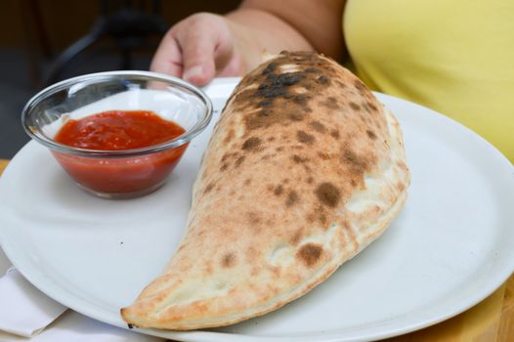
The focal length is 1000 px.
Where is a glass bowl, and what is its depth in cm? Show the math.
Pixel: (117, 97)
Opposite edges: (25, 130), (207, 124)
Apparent span = sqrt((207 - 25)^2 + (130 - 124)^2) = 182 px
Physical span ≈ 11.2 cm
Distance = focal length * physical span / apparent span = 1000 * 11.2 / 182 = 61.5 cm
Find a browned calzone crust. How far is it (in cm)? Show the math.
Pixel: (279, 195)
Opposite edges: (176, 328), (364, 86)
Apparent span = sqrt((364 - 176)^2 + (328 - 86)^2) = 306 px
Physical span ≈ 15.6 cm
Distance = focal length * physical span / apparent span = 1000 * 15.6 / 306 = 51.0 cm
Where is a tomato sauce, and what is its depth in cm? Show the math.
Pixel: (119, 140)
Opposite edges: (54, 151), (185, 149)
Apparent span = sqrt((185 - 54)^2 + (151 - 149)^2) = 131 px
Physical span ≈ 7.7 cm
Distance = focal length * physical span / apparent span = 1000 * 7.7 / 131 = 58.8 cm
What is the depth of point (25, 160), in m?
0.61
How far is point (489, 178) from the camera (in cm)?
58.3
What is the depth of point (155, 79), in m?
0.66
